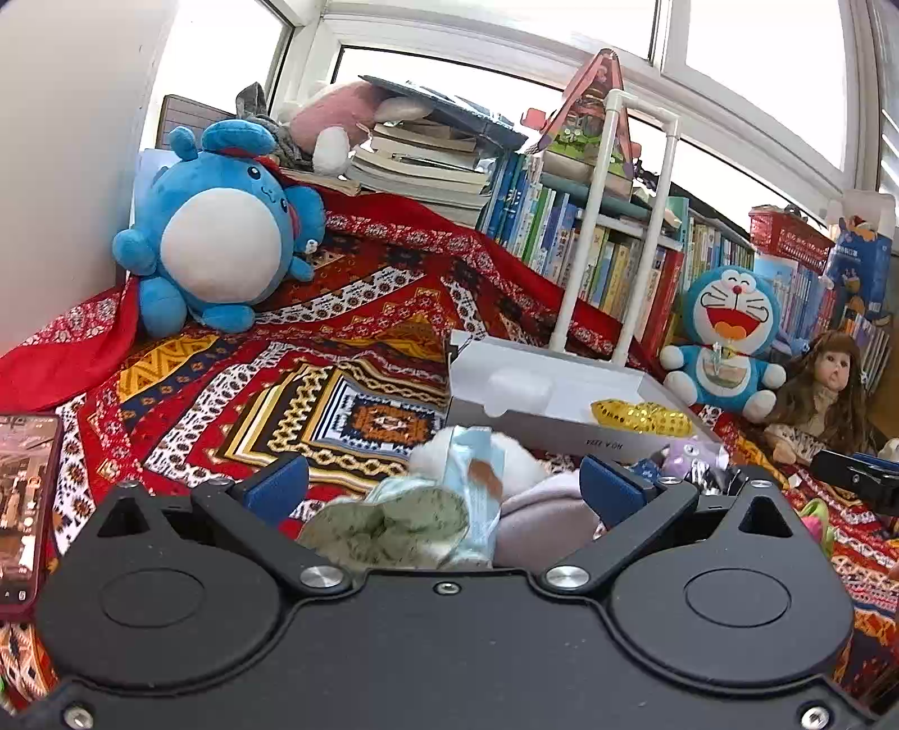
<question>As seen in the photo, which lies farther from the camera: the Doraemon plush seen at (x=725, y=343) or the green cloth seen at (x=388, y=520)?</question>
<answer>the Doraemon plush</answer>
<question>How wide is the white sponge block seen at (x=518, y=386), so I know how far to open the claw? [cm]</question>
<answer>Looks like 6.2 cm.</answer>
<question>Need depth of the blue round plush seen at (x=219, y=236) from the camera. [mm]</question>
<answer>The blue round plush seen at (x=219, y=236) sits about 376 mm away.</answer>
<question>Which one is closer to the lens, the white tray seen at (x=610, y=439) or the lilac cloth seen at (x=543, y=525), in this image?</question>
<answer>Should be the lilac cloth.</answer>
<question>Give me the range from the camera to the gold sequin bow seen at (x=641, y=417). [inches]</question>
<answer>15.0 in, roughly.</answer>
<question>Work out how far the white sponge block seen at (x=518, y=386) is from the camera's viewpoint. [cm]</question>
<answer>Looks like 36.7 cm.</answer>
